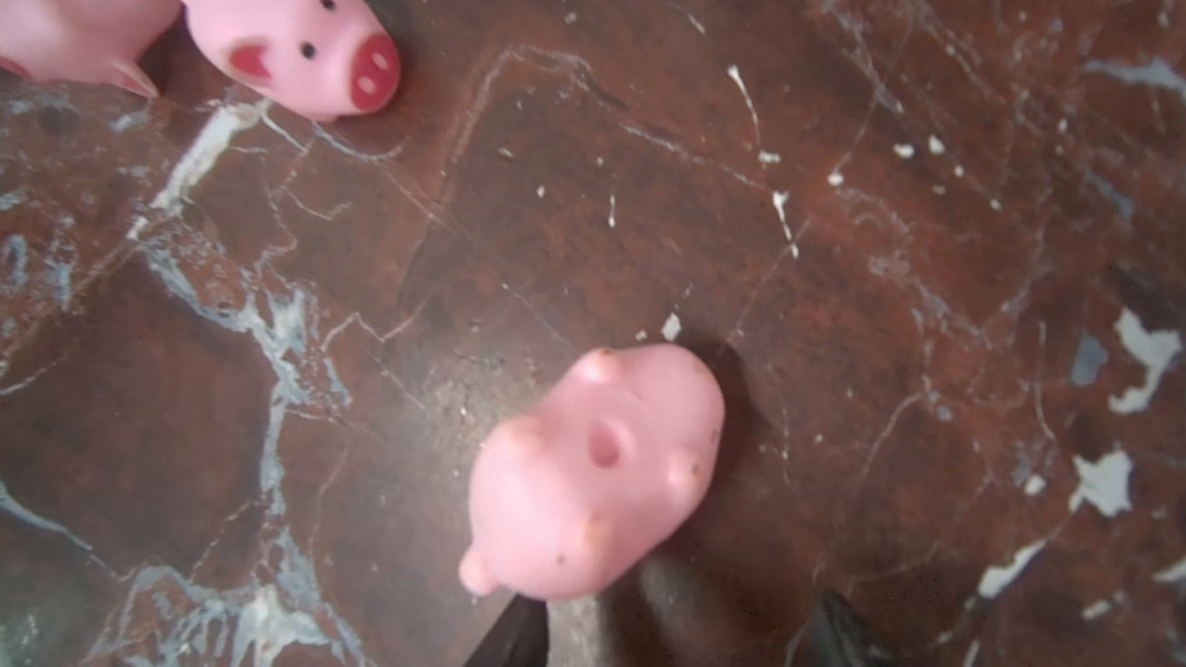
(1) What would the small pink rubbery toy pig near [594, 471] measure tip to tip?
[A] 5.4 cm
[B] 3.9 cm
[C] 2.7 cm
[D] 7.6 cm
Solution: A
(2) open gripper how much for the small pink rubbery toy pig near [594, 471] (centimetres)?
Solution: 2.9 cm.
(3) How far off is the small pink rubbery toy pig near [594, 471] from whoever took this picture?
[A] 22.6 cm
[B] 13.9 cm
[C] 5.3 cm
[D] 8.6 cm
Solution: D
